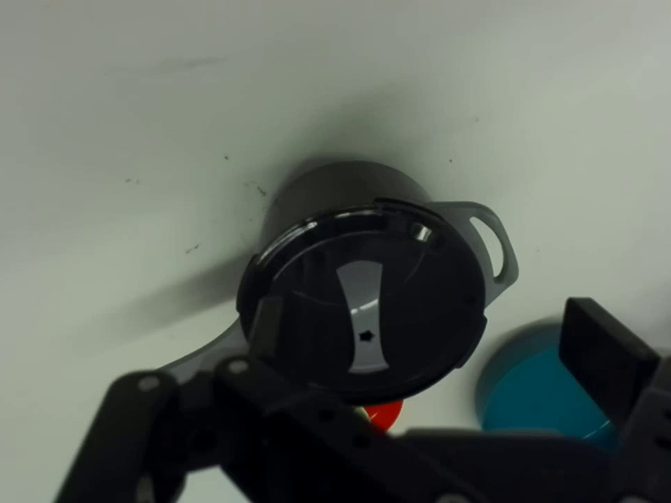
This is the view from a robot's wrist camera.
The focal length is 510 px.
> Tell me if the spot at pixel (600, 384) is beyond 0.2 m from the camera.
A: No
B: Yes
A
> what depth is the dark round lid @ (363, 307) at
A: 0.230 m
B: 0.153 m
A
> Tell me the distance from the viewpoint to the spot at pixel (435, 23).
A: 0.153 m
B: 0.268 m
B
